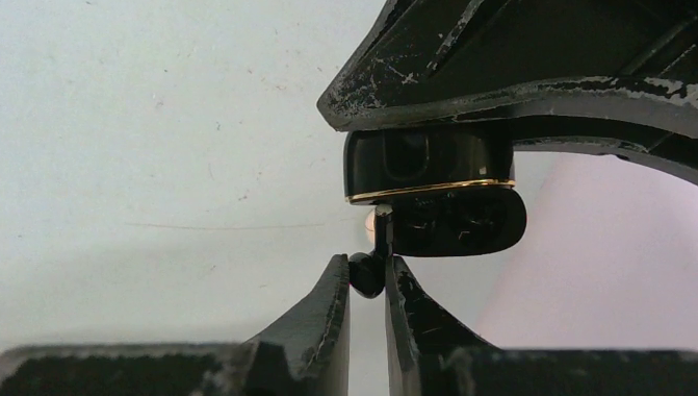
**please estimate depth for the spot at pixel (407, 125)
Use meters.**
0.127 m

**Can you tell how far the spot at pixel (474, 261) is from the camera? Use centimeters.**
69.8 cm

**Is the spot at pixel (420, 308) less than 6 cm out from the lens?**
no

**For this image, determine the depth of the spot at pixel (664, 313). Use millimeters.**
605 mm

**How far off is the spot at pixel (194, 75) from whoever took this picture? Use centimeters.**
32.4 cm

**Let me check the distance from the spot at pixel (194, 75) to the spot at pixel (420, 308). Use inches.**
11.2 in

